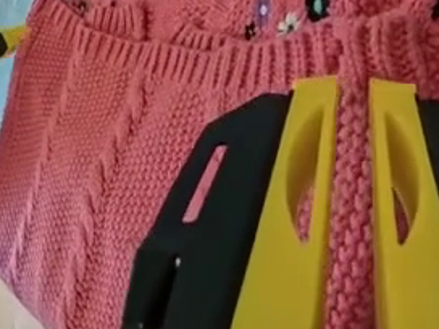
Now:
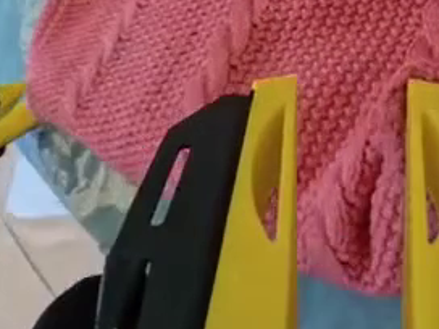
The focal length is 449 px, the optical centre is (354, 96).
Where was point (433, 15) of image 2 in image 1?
hidden
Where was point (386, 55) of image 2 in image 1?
hidden
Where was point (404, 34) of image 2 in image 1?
hidden
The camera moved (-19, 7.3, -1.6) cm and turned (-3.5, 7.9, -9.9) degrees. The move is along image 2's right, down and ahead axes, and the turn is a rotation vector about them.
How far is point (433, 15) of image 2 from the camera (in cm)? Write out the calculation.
In image 1: hidden, so can't triangulate
Depth ≈ 25.0 cm
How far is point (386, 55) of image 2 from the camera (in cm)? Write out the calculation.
In image 1: hidden, so can't triangulate
Depth ≈ 25.4 cm
